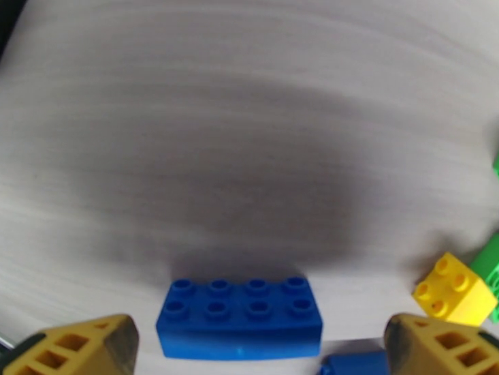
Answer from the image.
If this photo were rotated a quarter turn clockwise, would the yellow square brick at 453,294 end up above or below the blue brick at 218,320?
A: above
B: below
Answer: B
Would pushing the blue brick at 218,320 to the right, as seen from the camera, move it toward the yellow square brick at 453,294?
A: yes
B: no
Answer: A
